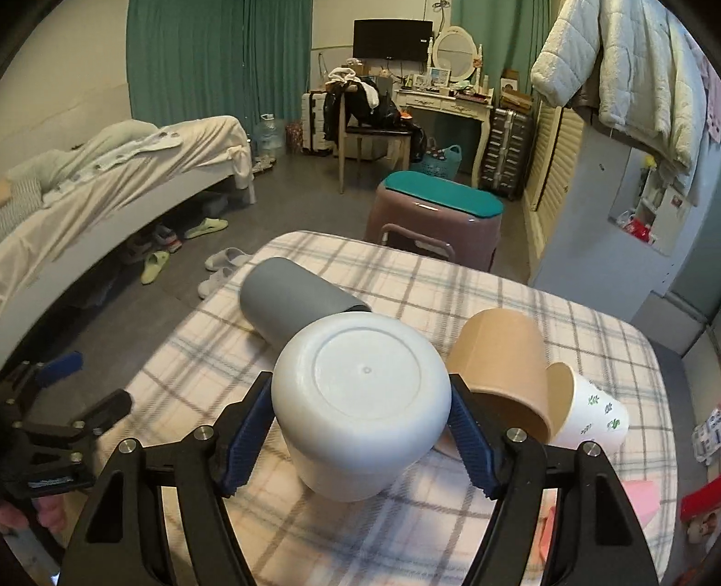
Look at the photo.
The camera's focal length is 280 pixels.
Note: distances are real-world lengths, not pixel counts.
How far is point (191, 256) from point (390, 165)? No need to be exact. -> 1.8 metres
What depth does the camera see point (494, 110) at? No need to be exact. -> 1.6 metres
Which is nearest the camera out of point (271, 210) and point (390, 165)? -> Point (271, 210)
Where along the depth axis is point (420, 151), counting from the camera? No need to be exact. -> 1.5 metres
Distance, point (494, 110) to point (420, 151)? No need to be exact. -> 0.8 metres
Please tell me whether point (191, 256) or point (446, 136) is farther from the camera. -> Point (446, 136)
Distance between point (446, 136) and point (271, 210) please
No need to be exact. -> 1.6 metres
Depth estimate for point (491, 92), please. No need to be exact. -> 1.7 metres
